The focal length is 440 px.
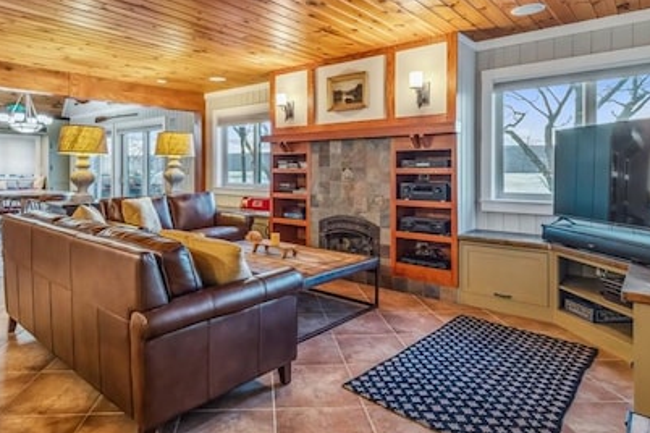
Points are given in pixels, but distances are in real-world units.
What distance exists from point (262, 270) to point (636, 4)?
334 cm

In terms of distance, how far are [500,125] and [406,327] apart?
2.18 m

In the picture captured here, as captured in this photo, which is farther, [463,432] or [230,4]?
[230,4]

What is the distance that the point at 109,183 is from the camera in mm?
9081

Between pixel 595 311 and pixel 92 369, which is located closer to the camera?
pixel 92 369

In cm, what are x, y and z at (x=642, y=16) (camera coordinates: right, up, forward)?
(241, 154, 351)

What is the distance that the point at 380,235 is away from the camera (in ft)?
14.7

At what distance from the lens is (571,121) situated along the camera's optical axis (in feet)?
13.0

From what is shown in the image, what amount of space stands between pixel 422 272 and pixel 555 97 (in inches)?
77.0

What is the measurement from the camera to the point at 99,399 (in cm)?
227

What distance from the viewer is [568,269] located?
380 cm

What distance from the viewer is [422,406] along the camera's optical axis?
2.38m

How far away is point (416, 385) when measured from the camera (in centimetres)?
259

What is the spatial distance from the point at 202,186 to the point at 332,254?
346cm

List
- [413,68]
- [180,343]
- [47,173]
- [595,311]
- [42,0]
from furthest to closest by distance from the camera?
[47,173] > [413,68] > [595,311] > [42,0] > [180,343]

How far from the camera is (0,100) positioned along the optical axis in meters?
8.30

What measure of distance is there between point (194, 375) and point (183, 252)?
0.56 m

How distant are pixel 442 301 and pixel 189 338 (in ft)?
9.16

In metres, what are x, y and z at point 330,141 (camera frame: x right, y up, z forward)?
(0.04, 0.83, 4.75)

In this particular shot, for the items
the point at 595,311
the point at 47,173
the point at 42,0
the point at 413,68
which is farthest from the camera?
the point at 47,173

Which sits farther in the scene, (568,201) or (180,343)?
(568,201)

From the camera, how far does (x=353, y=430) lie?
7.07 ft

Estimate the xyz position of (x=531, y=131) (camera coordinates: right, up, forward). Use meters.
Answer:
(1.86, 0.80, 4.18)
